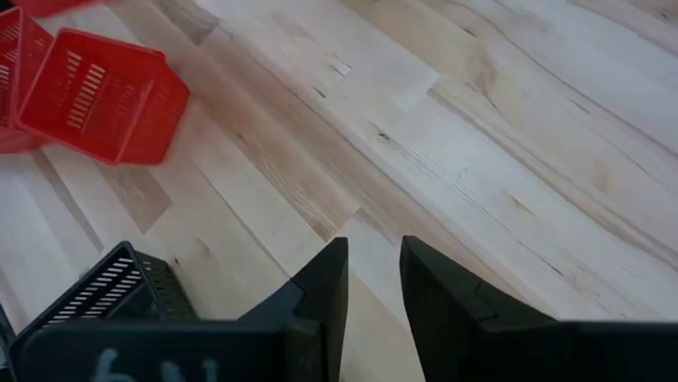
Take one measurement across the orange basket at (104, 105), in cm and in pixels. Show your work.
Actual size ≈ 15.3 cm
Edge pixels: (40, 70), (176, 125)
Apparent size = √((176 - 40)² + (125 - 70)²) = 147 px
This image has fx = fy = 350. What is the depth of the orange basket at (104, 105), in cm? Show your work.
Depth = focal length × actual size / apparent size = 350 × 15.3 / 147 = 36.4 cm
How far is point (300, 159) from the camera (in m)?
0.319
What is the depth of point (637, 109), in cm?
25.2
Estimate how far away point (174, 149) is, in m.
0.363
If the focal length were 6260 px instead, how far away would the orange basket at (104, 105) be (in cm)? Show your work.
Depth = focal length × actual size / apparent size = 6260 × 15.3 / 147 = 651.6 cm
